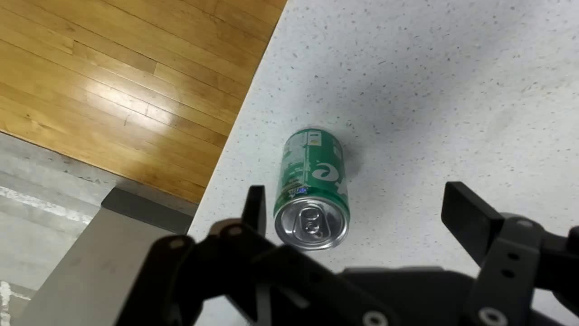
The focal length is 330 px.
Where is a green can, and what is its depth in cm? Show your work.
Pixel: (312, 208)
Endpoints: (277, 189), (346, 189)
Span in pixels = 346 - 277 = 69 px
Physical span ≈ 5.2 cm
Depth = focal length × physical span / span in pixels = 330 × 5.2 / 69 = 24.9 cm
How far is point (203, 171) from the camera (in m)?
1.423
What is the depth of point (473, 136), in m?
0.307
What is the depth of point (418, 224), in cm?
37.4
